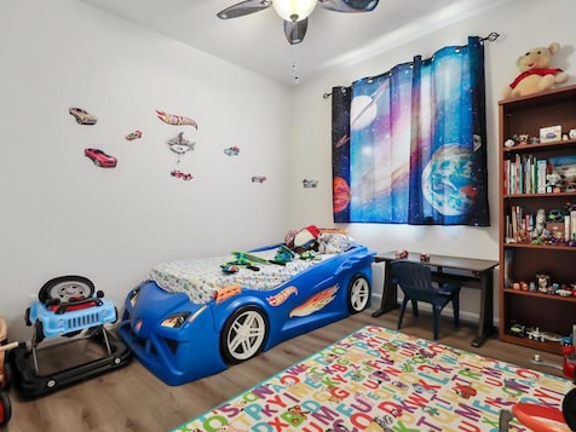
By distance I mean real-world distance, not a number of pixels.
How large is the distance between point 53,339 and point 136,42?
2704 millimetres

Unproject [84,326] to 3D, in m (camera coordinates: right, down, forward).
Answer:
(-1.33, 0.71, 2.00)

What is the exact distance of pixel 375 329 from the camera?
2953 mm

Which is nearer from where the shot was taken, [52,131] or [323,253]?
[52,131]

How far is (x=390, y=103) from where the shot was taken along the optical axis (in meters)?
3.54

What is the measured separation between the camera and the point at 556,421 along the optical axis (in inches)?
45.0

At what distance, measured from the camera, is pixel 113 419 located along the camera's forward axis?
1662 millimetres

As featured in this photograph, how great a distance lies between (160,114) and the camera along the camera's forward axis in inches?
120

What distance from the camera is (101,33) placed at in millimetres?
2627

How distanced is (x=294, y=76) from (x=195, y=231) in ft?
8.10

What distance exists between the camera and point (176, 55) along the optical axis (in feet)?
10.4

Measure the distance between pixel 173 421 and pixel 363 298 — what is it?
236cm

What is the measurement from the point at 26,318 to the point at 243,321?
160 centimetres

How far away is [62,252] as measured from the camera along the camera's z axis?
8.02ft

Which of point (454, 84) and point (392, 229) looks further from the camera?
point (392, 229)

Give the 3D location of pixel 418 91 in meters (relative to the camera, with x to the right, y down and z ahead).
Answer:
(1.31, -1.28, 3.31)

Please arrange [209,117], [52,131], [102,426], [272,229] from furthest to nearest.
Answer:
[272,229] > [209,117] > [52,131] > [102,426]

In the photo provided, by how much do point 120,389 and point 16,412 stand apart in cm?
52

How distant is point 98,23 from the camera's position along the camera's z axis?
8.57 feet

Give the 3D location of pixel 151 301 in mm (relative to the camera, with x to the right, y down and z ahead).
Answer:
(-1035, 644, 2343)

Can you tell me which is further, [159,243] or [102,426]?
[159,243]

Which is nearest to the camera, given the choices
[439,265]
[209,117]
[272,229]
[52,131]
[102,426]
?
[102,426]

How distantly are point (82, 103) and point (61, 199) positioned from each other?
826 millimetres
